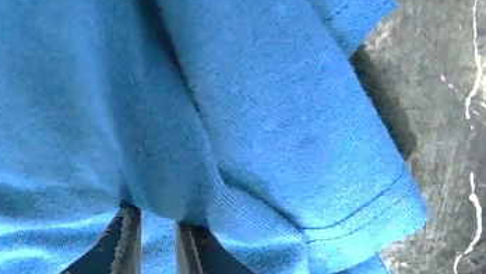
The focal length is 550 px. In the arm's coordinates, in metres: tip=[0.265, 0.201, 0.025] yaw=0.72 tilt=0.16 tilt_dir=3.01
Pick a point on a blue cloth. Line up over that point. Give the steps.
Blue cloth: pixel (0, 21)
Going straight down, the gripper lands at: (156, 217)
Offset right in the picture ≈ -0.030 m
Offset up in the picture ≈ 0.060 m
Picture right, in the arm's axes = (cos(yaw), sin(yaw)) = (cos(0.72), sin(0.72)) = (0.752, 0.659)
Picture up, in the arm's axes = (-sin(yaw), cos(yaw)) = (-0.659, 0.752)
Move = offset right · picture right + offset up · picture up = -0.030 · (0.752, 0.659) + 0.060 · (-0.659, 0.752) = (-0.062, 0.025) m
Target = tip + move = (0.265, 0.201) + (-0.062, 0.025) = (0.203, 0.226) m
Distance to move = √((-0.062)² + 0.025²) = 0.067 m
Already lined up (within 0.02 m)? 0.067 ≥ 0.02, so no
